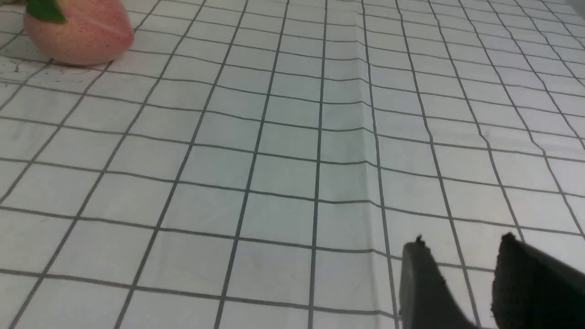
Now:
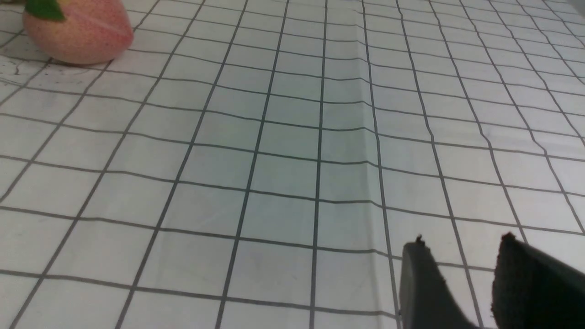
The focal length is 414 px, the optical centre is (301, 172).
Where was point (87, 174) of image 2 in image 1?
[87, 173]
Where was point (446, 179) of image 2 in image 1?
[444, 179]
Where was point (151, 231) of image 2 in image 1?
[150, 231]
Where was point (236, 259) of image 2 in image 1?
[235, 259]
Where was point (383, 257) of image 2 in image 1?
[382, 256]
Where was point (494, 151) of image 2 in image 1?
[493, 151]
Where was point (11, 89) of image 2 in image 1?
[12, 90]
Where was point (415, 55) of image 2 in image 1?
[414, 56]
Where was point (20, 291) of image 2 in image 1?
[19, 290]
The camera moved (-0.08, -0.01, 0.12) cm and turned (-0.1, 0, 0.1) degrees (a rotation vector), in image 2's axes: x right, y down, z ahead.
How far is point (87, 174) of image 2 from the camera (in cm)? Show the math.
Match in image 1: (87, 173)
Lens distortion: small
With the camera's turn undone = (87, 173) rotated by (0.1, 0, -0.1) degrees = (87, 173)
Shift in y = 173 - 174 = -1 px, too small to triangulate
Depth by eye: about 27.9 cm
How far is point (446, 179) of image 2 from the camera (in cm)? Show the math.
Match in image 1: (444, 179)
Lens distortion: small
With the camera's turn undone = (444, 179) rotated by (0.1, 0, -0.1) degrees = (444, 178)
Shift in x = 444 - 446 = -2 px, too small to triangulate
Depth by eye: about 31.6 cm
